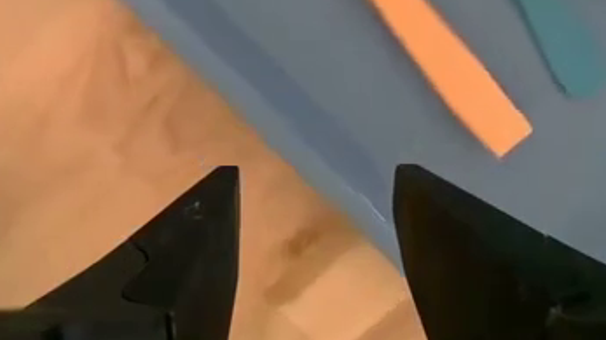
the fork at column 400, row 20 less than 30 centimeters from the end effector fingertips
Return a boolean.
true

